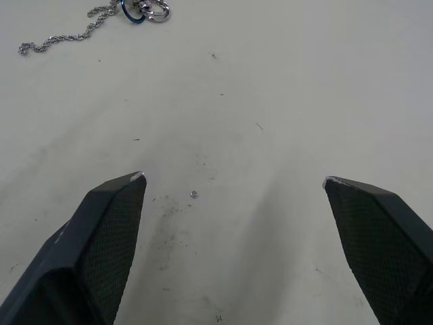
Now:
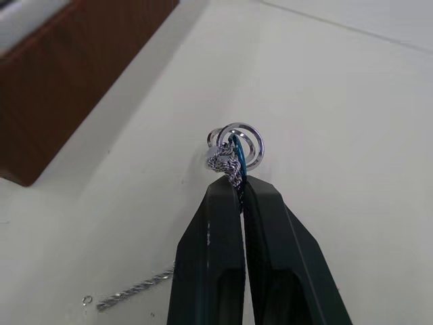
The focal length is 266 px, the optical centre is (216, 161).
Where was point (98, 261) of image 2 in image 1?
[72, 19]
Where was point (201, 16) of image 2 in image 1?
out of view
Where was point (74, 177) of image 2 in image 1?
out of view
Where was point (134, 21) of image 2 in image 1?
out of view
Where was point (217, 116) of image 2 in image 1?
out of view
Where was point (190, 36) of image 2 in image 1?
out of view
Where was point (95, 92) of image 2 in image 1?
out of view
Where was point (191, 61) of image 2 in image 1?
out of view
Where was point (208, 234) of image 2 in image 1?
on the gripper
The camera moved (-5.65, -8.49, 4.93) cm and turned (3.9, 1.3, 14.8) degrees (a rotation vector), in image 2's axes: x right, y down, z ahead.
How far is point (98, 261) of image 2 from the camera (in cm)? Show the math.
In image 1: (72, 19)
Lens distortion: small
With the camera's turn undone = (72, 19) rotated by (-3.9, -1.3, -14.8) degrees = (39, 81)
Shift in y = 81 - 261 = -180 px
Pixels from centre = 81 - 161 = -80 px
Depth = (focal length * move down - pixels from centre * move ahead) / shift = (266 * (-8.49) - (-80) * 4.93) / (-180) = (-2258.34 - (-394.4)) / (-180) = -1863.94 / (-180) = 10.4 cm
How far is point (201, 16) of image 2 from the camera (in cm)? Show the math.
In image 1: out of view, so can't triangulate
Estimated depth ≈ 19.7 cm
